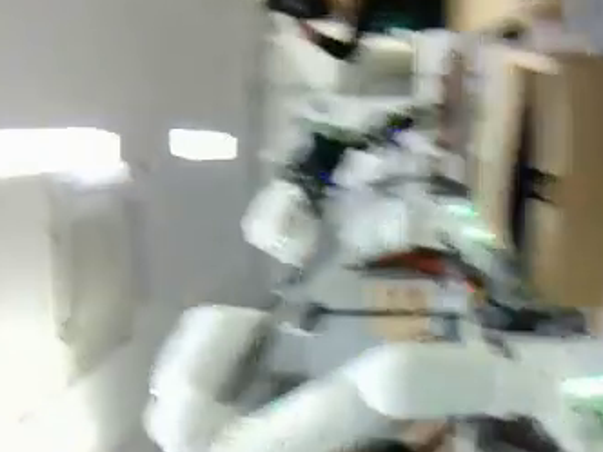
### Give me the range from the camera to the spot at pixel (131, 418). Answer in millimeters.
3565 mm from the camera.

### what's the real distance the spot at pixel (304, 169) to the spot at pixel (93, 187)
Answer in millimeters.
Straight line: 2290 mm.

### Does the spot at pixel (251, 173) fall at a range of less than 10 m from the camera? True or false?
True

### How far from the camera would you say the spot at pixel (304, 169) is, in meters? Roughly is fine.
It's about 1.11 m away.

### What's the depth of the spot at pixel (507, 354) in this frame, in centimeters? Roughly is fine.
Approximately 91 cm.

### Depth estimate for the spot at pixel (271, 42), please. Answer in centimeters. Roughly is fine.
Approximately 607 cm.

